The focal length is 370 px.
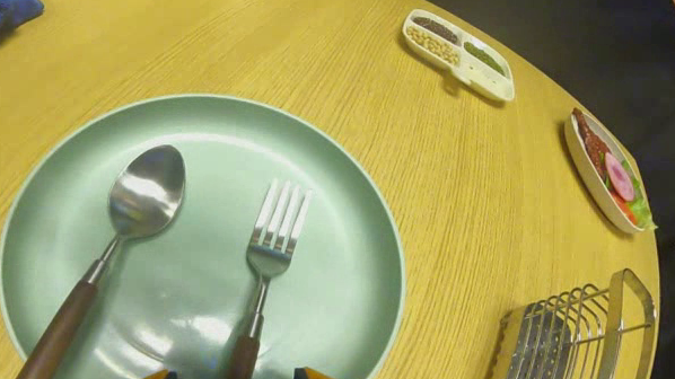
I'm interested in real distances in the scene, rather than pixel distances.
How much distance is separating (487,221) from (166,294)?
0.233 meters

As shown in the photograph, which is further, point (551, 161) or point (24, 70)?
point (551, 161)

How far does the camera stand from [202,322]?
0.502 feet

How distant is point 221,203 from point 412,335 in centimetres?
13.8

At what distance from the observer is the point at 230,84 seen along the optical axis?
0.850 feet

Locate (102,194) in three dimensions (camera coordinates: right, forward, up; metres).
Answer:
(-0.120, 0.164, 0.000)

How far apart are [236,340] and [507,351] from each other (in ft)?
0.586

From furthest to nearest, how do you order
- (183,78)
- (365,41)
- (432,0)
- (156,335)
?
(432,0) → (365,41) → (183,78) → (156,335)

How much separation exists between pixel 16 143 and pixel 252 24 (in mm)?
245

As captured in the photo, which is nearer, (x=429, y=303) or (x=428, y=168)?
(x=429, y=303)

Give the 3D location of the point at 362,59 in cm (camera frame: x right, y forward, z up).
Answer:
(3.1, 34.4, 14.6)

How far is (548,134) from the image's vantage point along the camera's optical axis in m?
0.419

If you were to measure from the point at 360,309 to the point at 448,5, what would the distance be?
0.572m

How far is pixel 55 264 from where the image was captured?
133mm

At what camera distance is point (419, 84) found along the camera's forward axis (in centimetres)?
35.5

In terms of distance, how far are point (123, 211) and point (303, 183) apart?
10.3cm

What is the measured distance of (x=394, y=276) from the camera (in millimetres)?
189

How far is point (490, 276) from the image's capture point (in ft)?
0.797

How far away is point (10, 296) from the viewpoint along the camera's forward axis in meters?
0.103

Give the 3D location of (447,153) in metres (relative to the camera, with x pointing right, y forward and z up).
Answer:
(0.093, 0.301, 0.035)

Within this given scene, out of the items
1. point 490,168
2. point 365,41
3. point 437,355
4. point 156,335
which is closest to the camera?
point 156,335

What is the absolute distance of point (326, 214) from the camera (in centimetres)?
21.2

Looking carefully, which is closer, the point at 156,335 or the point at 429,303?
the point at 156,335
